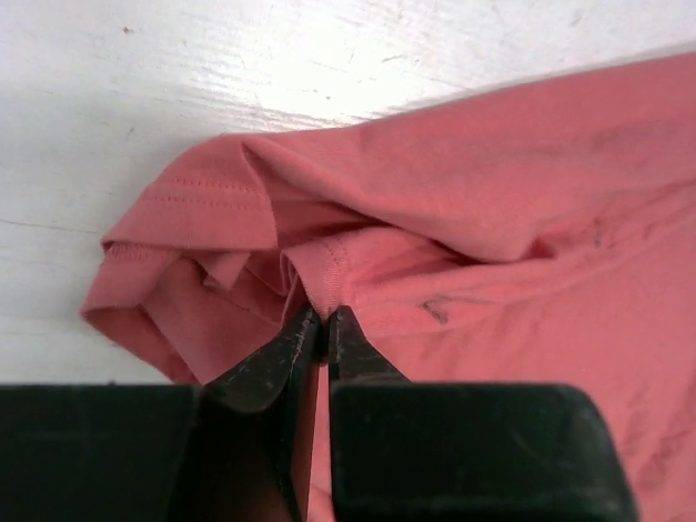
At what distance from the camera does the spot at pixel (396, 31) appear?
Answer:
0.179 m
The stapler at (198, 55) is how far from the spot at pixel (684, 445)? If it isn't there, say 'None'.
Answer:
None
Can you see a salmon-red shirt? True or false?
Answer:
true
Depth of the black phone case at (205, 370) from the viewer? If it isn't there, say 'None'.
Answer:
None
